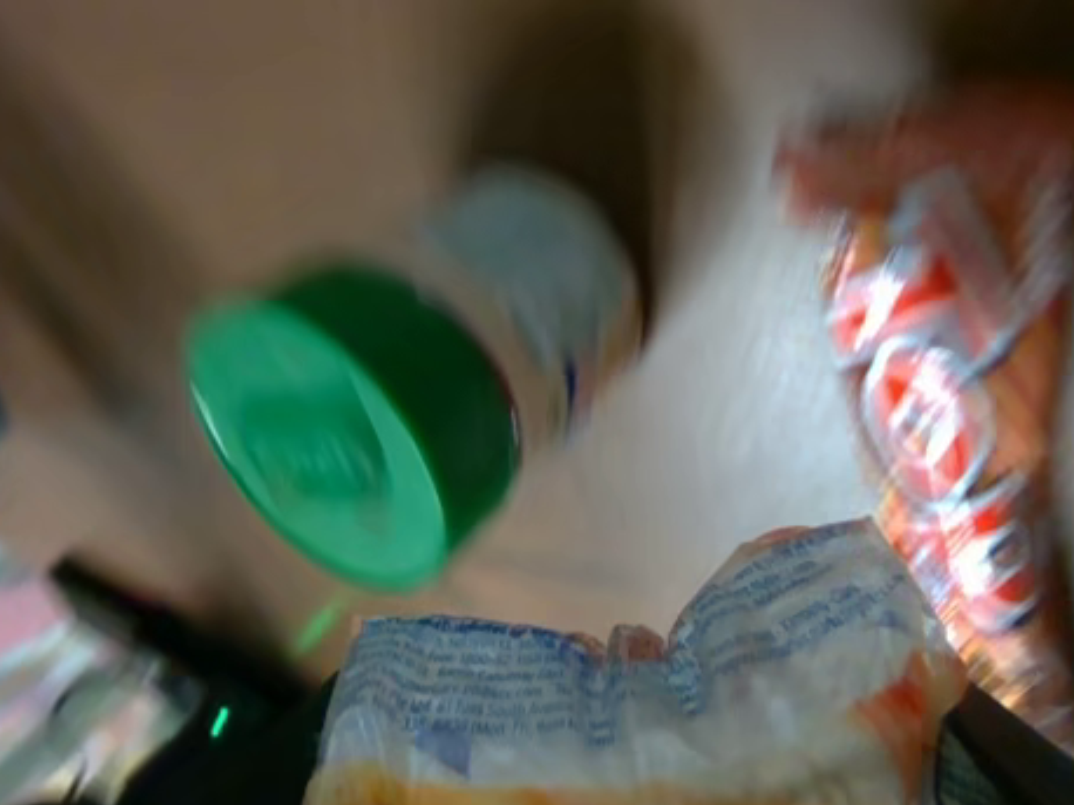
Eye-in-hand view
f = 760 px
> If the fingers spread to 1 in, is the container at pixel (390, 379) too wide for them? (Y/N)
Y
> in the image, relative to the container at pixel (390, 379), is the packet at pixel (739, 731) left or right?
Right
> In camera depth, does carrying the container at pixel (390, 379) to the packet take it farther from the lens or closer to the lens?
Closer
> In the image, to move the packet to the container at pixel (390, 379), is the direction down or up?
Up
